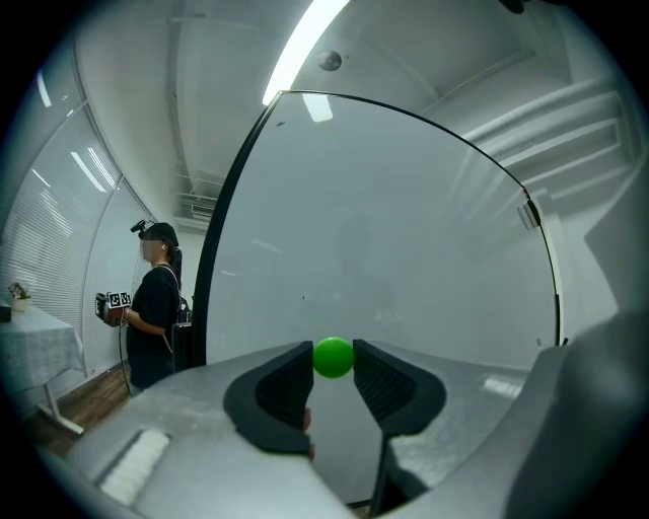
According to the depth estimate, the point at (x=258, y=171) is 8in from the camera.
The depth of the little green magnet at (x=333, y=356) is 4in.
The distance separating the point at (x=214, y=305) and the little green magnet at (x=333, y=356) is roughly 6in.
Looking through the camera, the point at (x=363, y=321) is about 7in away.
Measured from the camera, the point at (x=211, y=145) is 68in away.
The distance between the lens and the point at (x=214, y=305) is 6in.
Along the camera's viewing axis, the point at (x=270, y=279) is 7in out.
